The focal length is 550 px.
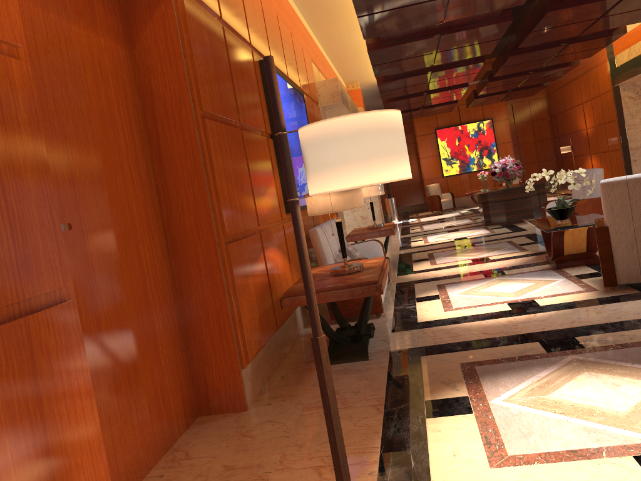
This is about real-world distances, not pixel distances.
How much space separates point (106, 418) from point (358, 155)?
74.5 inches

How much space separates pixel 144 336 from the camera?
3020 millimetres

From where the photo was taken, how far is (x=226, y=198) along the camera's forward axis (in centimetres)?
359

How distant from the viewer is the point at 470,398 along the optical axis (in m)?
3.06

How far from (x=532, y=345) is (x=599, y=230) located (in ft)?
5.03

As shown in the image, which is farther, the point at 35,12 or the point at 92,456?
the point at 35,12

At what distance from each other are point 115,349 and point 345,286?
1.63m

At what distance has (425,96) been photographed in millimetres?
14358

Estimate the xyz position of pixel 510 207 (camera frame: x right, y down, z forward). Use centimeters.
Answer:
(385, -22, 1124)

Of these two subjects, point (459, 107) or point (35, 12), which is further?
point (459, 107)

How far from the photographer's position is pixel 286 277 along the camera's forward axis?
4.83m

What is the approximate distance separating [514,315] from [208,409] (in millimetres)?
2556

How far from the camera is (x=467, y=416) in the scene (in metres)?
2.84

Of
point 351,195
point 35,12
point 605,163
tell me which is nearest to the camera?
point 35,12

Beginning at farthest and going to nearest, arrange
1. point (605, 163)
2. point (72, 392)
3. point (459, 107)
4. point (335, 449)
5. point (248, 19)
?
point (459, 107) > point (605, 163) > point (248, 19) > point (72, 392) > point (335, 449)

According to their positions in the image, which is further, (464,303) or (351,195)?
(464,303)

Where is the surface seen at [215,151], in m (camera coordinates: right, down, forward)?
(-0.67, -0.43, 3.54)

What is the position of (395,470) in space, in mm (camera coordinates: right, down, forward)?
(327, 1103, 2425)

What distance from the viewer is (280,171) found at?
17.1 ft

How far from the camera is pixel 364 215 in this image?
15.6 meters

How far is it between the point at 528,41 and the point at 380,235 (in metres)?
4.74

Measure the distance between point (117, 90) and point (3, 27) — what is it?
145 centimetres

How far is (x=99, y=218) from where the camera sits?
2.77 m
